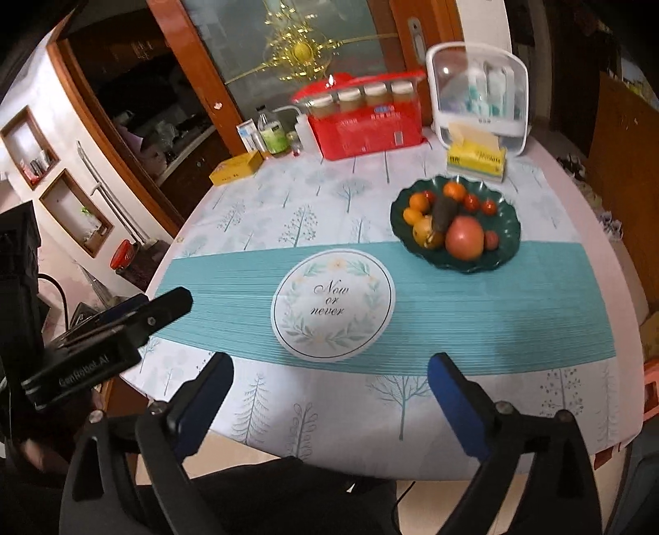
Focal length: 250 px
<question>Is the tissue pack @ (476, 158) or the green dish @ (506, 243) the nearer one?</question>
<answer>The green dish is the nearer one.</answer>
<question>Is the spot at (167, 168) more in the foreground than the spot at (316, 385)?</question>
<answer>No</answer>
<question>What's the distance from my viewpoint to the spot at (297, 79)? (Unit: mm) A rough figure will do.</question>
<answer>Maybe 612 mm.</answer>
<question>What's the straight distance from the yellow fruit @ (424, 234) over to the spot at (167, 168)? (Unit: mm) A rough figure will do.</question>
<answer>About 1656 mm apart.</answer>
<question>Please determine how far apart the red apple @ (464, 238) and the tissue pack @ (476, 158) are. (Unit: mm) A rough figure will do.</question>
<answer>roughly 264 mm</answer>
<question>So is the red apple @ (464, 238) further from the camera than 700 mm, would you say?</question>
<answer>No</answer>
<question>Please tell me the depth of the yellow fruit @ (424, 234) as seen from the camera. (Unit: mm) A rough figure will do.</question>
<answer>Around 363 mm.</answer>
